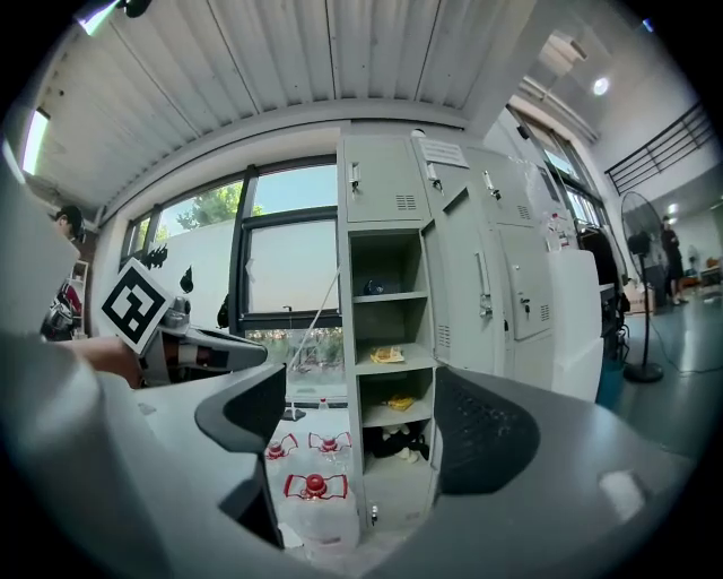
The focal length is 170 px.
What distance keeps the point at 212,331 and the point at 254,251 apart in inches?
53.11

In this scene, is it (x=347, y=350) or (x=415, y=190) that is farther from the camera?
(x=415, y=190)

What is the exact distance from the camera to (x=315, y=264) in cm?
128.3

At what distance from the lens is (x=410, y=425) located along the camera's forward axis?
602 mm

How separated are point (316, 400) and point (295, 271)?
3.316ft

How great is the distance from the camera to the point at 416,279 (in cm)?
66.9

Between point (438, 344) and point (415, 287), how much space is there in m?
0.275

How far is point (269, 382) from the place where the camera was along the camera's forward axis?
0.215 ft

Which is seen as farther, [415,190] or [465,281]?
[415,190]

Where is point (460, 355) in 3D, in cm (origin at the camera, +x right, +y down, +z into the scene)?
(24.5, 17.1, 35.9)

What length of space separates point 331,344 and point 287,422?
64.5 centimetres

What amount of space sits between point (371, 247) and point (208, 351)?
66.8 cm

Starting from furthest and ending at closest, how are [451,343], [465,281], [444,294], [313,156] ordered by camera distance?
1. [313,156]
2. [444,294]
3. [451,343]
4. [465,281]

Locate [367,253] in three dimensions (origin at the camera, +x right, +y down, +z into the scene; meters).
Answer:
(0.044, -0.155, 0.840)

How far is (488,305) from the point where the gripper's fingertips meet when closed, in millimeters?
308

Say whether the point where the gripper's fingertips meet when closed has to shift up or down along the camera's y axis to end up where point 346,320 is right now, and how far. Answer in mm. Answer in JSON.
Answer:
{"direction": "down", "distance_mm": 52}

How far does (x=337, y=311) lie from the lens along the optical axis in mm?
1190

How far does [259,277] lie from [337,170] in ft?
3.534

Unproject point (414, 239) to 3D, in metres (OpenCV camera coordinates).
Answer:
(0.221, -0.183, 0.653)

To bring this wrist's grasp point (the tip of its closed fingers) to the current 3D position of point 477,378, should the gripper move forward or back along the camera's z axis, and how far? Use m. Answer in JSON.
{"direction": "back", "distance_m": 0.050}

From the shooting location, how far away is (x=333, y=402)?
1124 millimetres

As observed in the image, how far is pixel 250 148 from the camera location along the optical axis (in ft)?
3.737

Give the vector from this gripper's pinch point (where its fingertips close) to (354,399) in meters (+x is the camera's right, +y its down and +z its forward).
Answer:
(-0.007, 0.296, 0.354)

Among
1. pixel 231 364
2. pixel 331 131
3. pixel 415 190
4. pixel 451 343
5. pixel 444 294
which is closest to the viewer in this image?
pixel 231 364

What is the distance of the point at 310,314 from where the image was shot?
118.8cm

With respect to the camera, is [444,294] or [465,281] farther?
[444,294]

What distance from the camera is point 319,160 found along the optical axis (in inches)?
54.79
